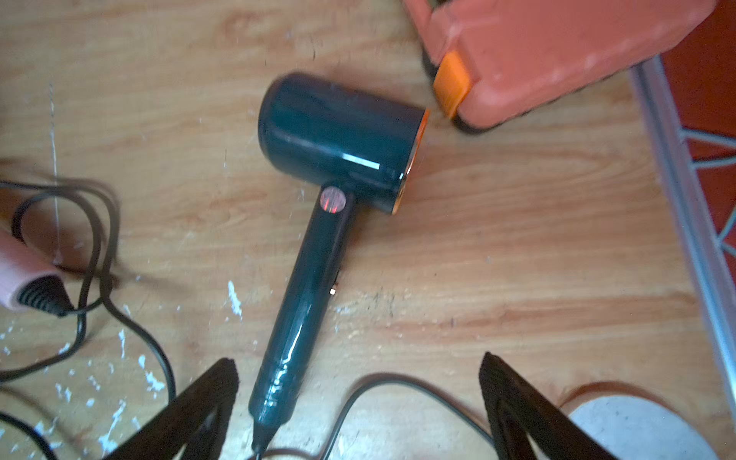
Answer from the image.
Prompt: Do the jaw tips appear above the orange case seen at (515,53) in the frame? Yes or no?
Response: no

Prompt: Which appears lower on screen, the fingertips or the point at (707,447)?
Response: the point at (707,447)

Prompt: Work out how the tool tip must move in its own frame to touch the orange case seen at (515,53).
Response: right 11.0 centimetres, up 10.8 centimetres, forward 15.5 centimetres

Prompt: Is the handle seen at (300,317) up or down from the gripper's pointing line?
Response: down

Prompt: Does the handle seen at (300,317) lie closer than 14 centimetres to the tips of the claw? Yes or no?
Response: yes

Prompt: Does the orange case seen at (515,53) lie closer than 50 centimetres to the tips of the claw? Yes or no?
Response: yes

